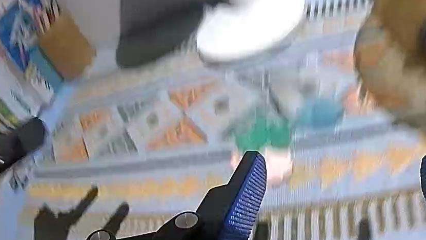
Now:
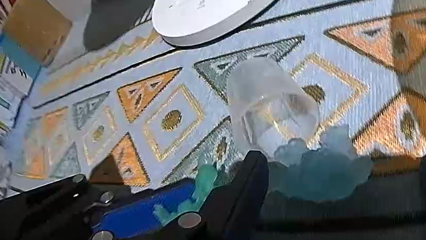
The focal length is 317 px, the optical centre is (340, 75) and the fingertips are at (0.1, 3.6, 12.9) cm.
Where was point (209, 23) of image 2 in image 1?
[244, 50]
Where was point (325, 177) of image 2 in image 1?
[324, 114]
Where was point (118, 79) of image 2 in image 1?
[166, 85]
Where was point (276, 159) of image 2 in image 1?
[295, 116]
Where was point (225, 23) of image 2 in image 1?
[254, 50]
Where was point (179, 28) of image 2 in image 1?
[222, 51]
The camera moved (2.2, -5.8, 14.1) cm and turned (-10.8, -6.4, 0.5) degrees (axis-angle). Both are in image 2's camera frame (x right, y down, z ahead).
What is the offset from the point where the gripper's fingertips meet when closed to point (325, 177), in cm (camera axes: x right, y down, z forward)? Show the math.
Match in image 1: (324, 114)
Lens distortion: small
With the camera's turn undone = (324, 114) rotated by (10.8, 6.4, -0.5) degrees = (360, 54)
Shift in y = 54 - 177 = -123 px
Pixels from centre = 54 - 75 = -21 px
Depth = (focal length * move down - pixels from centre * move ahead) / shift = (317 * (-5.8) - (-21) * 14.1) / (-123) = (-1838.6 - (-296.1)) / (-123) = -1542.5 / (-123) = 12.5 cm
Right of the camera ≈ -0.6 cm
Down from the camera ≈ 4.2 cm
From the fingertips = (right, down, depth) - fingertips = (-0.6, 4.2, 12.5) - (0.1, 3.6, 12.9) = (-0.7, 0.6, -0.4) cm
Between the fingers? yes
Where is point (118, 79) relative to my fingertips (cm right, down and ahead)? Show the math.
Match in image 1: (166, 85)
Lens distortion: too large to triangulate
Estimated depth ≈ 23.8 cm
Right of the camera ≈ -20.3 cm
Down from the camera ≈ 0.3 cm
From the fingertips = (right, down, depth) - fingertips = (-20.3, 0.3, 23.8) - (0.1, 3.6, 12.9) = (-20.4, -3.3, 10.9) cm
Between the fingers? no
